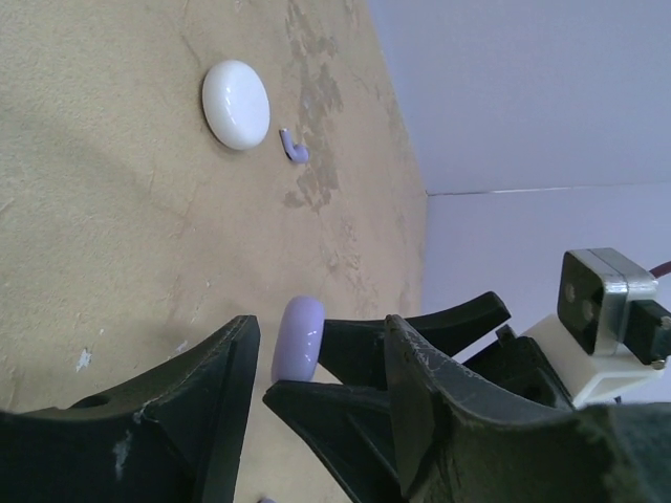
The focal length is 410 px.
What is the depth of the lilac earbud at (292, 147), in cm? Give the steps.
Physical span: about 2.9 cm
Edges: (280, 135), (306, 161)
Span in pixels = sqrt((306 - 280)^2 + (161 - 135)^2) = 37 px
Depth = focal length * physical span / span in pixels = 410 * 2.9 / 37 = 32.1 cm
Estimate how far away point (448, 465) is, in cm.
6.3
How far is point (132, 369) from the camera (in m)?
0.181
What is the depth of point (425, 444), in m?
0.079
